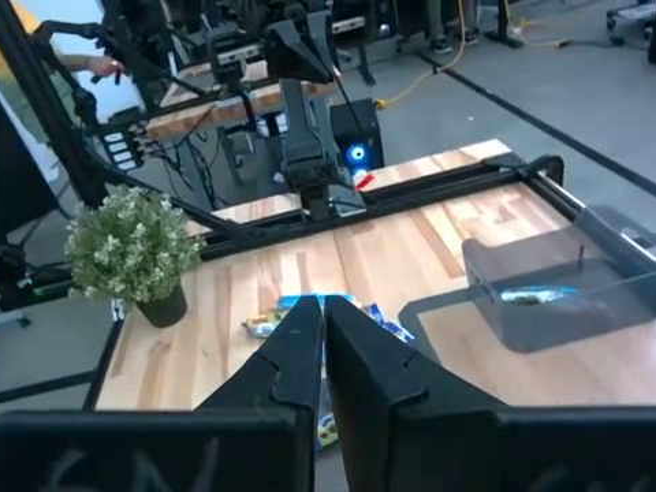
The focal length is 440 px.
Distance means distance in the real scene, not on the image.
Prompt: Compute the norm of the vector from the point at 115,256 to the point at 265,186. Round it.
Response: Around 216 cm

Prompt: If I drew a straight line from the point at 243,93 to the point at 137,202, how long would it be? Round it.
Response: Around 119 cm

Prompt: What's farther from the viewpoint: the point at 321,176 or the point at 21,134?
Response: The point at 21,134

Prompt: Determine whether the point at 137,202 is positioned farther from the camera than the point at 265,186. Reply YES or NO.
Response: NO

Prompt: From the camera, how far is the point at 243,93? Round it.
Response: Around 165 cm

